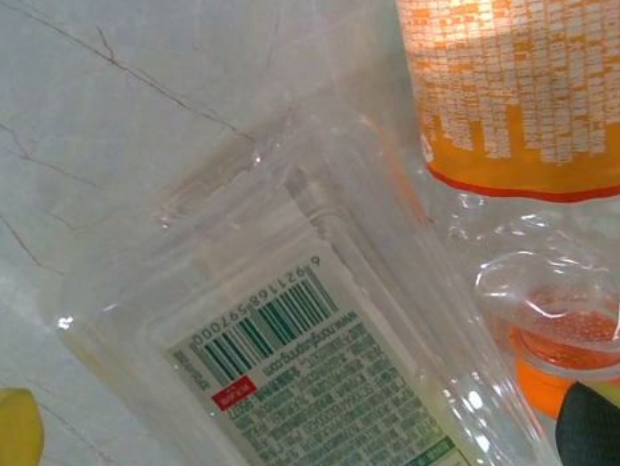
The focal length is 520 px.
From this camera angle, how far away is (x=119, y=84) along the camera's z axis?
11.3cm

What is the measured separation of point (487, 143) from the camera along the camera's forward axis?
93mm

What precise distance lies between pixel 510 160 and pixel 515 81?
0.58 inches

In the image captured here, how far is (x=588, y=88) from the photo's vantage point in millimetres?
79

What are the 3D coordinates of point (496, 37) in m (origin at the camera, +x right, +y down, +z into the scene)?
(0.029, -0.030, 0.081)

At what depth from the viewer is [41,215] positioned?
118mm

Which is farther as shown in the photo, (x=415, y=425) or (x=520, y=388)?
(x=520, y=388)

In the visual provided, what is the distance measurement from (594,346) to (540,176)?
51 mm

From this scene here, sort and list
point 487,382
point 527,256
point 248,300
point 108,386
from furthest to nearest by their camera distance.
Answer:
1. point 487,382
2. point 108,386
3. point 527,256
4. point 248,300

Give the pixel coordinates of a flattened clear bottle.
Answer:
[325, 389]

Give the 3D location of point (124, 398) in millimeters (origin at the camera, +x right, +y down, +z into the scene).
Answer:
(-46, 41, 128)

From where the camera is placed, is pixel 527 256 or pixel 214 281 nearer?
pixel 214 281

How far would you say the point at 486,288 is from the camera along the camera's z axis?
0.412 ft

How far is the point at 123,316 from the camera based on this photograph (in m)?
0.08

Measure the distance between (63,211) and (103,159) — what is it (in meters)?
0.01

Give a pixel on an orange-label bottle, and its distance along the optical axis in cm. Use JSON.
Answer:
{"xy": [551, 96], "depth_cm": 8.2}

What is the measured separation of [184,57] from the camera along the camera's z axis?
0.376ft

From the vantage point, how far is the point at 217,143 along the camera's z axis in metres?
0.12

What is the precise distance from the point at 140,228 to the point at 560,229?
9.0cm
